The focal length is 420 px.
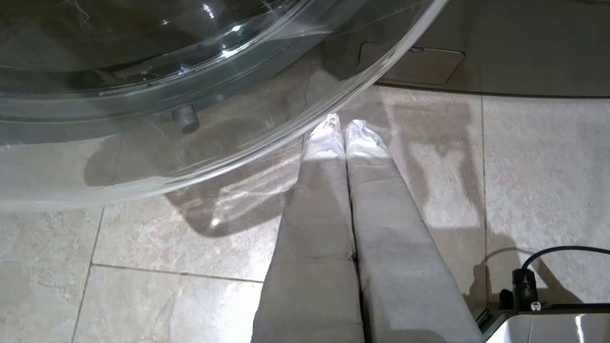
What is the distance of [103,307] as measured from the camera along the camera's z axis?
0.698m

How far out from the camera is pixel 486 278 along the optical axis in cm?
72.8

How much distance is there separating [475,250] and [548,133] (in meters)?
0.279

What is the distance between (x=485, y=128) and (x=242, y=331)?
0.578m

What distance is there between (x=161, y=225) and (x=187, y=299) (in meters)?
0.135

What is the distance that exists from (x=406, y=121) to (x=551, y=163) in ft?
0.922

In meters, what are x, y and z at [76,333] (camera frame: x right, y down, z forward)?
(-0.374, 0.265, 0.685)

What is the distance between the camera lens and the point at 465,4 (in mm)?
577

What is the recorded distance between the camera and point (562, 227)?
2.477ft

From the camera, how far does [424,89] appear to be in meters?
0.816

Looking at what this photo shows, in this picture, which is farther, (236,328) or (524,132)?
(524,132)

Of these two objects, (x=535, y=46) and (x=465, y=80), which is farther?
(x=465, y=80)

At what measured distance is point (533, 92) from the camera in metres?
0.799

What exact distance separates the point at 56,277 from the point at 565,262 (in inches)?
34.62

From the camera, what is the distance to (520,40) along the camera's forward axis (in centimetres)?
64.3

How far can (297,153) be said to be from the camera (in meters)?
0.783

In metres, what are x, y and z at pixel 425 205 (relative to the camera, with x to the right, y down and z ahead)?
(0.216, 0.061, 0.762)

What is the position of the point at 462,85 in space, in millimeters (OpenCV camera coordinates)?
(295, -161, 788)

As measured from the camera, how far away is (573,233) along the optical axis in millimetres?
752

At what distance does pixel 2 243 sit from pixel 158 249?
0.894ft
